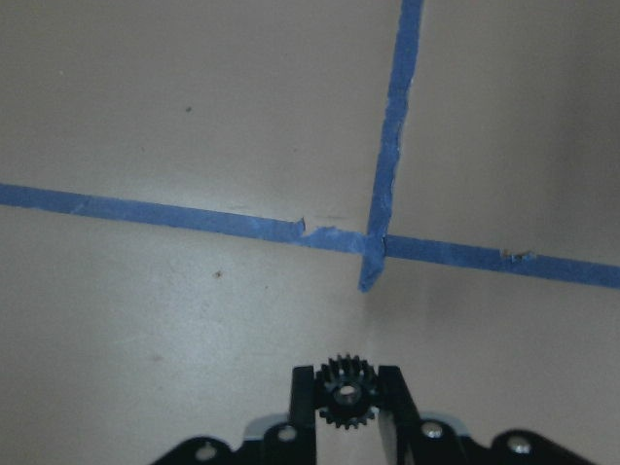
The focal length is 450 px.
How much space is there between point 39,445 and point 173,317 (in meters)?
0.100

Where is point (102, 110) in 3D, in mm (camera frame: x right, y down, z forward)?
(-96, -57, 210)

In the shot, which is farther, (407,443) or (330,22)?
(330,22)

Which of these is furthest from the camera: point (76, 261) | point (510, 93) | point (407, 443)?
point (76, 261)

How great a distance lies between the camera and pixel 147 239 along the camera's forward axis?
0.704ft

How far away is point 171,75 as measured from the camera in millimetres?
206

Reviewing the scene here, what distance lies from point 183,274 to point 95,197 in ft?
0.181

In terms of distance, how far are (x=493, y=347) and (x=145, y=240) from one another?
0.169m

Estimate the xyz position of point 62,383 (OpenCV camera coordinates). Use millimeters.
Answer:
(-123, 75, 226)

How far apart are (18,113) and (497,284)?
236 millimetres

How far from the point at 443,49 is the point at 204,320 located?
16.3cm

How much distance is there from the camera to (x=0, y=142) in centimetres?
21.6

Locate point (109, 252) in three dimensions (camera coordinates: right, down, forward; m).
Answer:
(-0.096, 0.010, 0.217)

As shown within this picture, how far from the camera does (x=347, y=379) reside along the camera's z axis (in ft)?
0.474

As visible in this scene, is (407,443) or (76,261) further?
(76,261)

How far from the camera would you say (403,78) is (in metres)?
0.198

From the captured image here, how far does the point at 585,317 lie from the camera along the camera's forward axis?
20.1 centimetres

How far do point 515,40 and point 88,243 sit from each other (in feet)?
0.702

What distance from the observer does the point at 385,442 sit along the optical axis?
0.463 feet

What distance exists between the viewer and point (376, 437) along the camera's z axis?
0.215 meters

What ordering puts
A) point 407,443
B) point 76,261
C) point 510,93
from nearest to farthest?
point 407,443, point 510,93, point 76,261

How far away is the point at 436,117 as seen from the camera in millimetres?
198
